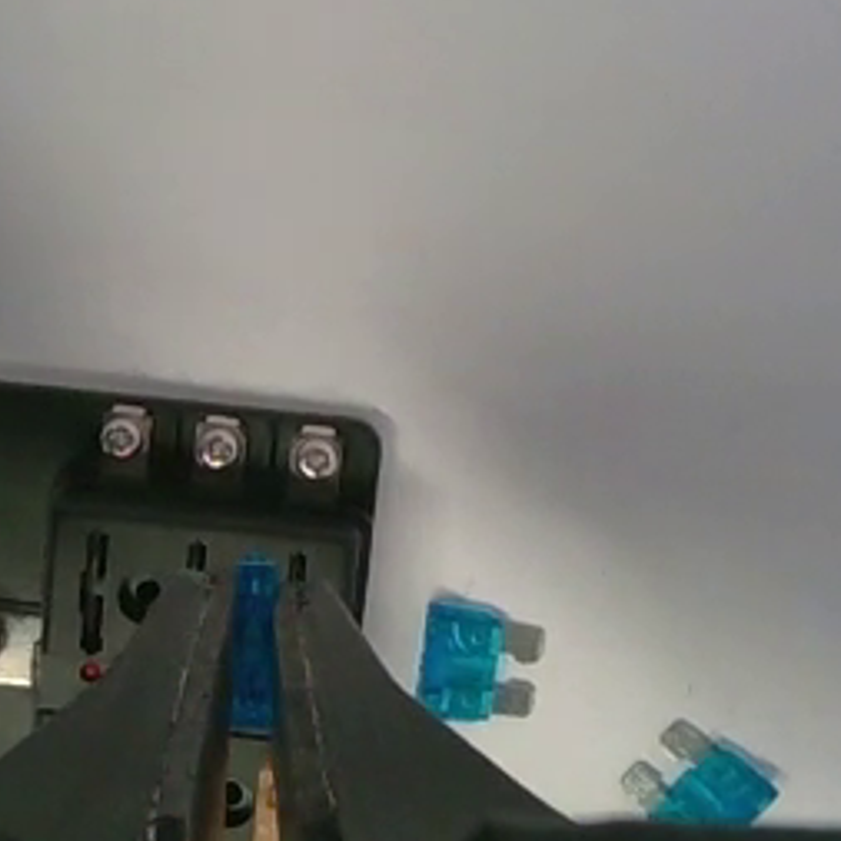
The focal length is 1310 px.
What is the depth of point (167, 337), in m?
0.204
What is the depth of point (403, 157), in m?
0.197
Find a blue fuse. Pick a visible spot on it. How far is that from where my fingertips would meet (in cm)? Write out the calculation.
Where the fingertips would meet: pixel (225, 606), depth ≈ 14.9 cm
Blue fuse: pixel (260, 573), depth ≈ 15.0 cm
Ahead = object depth - fingertip depth = 15.0 - 14.9 = 0.1 cm
Right of the fingertips ≈ 0.4 cm
Down from the fingertips ≈ -0.4 cm
Distance = sqrt(ahead^2 + right^2 + down^2) = sqrt(0.1^2 + 0.4^2 + (-0.4)^2) = 0.6 cm
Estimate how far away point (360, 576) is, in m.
0.191
